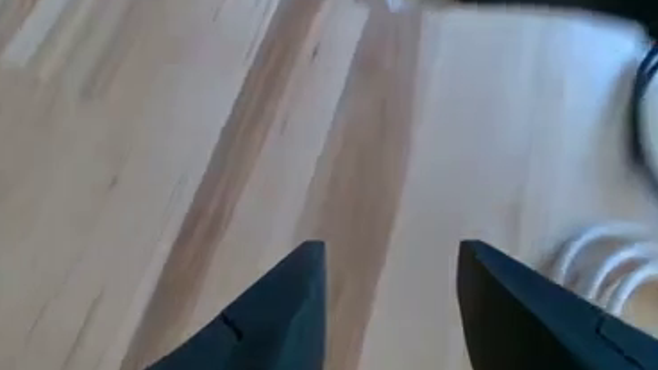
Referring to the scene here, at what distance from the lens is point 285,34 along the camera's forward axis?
0.276 meters

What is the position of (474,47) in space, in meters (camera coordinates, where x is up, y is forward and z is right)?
(0.079, 0.326, 0.084)

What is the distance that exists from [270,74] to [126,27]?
2.57 inches

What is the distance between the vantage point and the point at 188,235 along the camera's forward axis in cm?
23.0

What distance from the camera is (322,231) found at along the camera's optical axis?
0.254 metres

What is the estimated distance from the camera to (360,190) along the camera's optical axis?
26.8 centimetres

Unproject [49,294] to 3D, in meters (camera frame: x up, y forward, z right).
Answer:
(-0.038, 0.205, -0.098)

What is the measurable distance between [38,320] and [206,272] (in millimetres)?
60

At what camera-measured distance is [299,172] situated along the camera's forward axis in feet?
0.846

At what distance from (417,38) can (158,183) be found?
0.529 ft

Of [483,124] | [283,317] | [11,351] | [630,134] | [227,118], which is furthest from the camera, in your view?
[630,134]

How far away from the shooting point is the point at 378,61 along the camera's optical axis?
0.967 ft

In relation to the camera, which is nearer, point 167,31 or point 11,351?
point 11,351

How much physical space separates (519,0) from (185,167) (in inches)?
5.85

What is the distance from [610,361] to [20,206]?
0.204 m

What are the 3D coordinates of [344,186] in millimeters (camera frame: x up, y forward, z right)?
(-1, 265, 7)

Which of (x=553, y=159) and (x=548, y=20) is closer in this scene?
(x=553, y=159)

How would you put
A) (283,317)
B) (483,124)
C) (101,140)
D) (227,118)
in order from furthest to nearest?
(483,124), (227,118), (101,140), (283,317)

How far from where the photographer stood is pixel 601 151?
344 mm

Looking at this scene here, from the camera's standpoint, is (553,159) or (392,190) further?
(553,159)

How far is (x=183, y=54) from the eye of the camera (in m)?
0.252

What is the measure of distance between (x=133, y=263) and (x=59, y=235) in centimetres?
2.8

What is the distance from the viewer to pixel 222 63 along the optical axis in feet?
0.848
